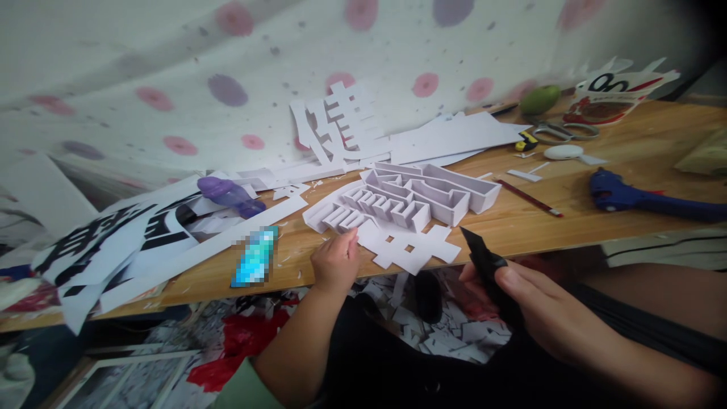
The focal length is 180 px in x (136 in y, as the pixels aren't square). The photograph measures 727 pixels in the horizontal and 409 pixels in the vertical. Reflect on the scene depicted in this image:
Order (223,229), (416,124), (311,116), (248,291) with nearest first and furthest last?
(248,291)
(223,229)
(311,116)
(416,124)

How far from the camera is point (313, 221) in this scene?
35.9cm

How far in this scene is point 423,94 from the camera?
545mm

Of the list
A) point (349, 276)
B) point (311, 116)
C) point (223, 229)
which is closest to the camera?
point (349, 276)

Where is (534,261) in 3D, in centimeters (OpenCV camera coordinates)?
(58.3, 26.9, 60.4)

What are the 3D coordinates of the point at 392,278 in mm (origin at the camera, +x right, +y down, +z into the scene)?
(154, 528, 923)

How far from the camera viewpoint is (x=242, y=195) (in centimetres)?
48.4

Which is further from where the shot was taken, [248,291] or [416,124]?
[416,124]

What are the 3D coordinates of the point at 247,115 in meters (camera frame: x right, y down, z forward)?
(-0.369, -0.370, 0.564)

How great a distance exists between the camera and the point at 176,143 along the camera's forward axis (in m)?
0.62

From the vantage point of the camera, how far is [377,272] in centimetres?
28.6

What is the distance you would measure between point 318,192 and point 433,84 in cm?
54.2

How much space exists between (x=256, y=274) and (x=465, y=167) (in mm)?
532

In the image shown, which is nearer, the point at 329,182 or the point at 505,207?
the point at 505,207

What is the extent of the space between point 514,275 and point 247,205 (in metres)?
0.56

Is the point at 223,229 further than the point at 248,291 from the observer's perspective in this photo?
Yes

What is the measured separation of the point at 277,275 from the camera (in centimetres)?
33.6

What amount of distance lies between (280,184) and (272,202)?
3.41 inches

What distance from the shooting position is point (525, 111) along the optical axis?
50.5 cm

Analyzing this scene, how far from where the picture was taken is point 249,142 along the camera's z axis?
2.128 ft

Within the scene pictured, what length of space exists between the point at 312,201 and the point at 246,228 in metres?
0.19

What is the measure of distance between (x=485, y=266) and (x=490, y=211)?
204 mm

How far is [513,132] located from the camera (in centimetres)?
43.7
